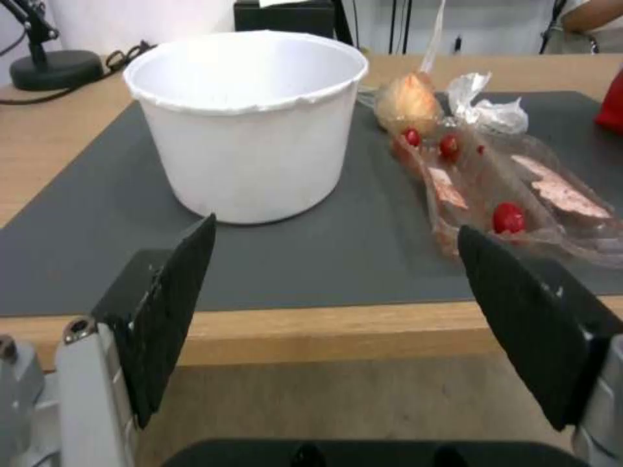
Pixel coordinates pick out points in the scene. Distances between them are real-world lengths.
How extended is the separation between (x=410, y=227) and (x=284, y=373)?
897mm

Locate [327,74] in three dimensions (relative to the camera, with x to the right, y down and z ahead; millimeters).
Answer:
(19, -140, 365)

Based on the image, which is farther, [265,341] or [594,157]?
[594,157]

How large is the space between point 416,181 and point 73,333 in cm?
32.7

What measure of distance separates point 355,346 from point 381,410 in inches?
34.22

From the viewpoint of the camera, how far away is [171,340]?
94 mm

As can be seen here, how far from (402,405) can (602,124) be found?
0.769 meters

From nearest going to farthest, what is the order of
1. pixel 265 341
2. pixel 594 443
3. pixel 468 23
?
pixel 594 443 < pixel 265 341 < pixel 468 23

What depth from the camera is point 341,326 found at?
0.724 ft

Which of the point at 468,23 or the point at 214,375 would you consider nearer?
the point at 214,375

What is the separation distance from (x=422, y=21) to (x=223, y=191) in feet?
10.027

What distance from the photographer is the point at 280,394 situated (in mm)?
1033

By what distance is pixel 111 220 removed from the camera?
0.293 m

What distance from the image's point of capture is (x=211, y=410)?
1002 mm

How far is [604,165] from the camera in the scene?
38.3cm

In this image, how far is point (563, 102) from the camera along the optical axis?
0.540 m

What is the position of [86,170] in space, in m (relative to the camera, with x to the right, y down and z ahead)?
(-0.255, -0.055, 0.355)

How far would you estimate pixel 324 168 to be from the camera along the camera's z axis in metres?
0.294

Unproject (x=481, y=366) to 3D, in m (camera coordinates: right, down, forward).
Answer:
(0.607, 0.350, 1.113)

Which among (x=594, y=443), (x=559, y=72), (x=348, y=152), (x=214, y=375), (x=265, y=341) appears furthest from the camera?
(x=214, y=375)

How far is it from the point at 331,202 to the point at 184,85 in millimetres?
199

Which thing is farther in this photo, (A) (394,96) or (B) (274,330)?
(A) (394,96)

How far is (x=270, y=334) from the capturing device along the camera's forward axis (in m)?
0.219
